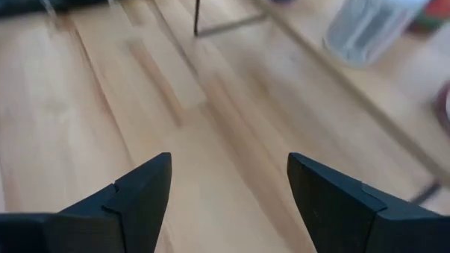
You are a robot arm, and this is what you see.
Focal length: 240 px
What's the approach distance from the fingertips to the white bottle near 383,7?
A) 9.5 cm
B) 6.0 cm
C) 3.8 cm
A)
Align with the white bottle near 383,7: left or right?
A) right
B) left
A)
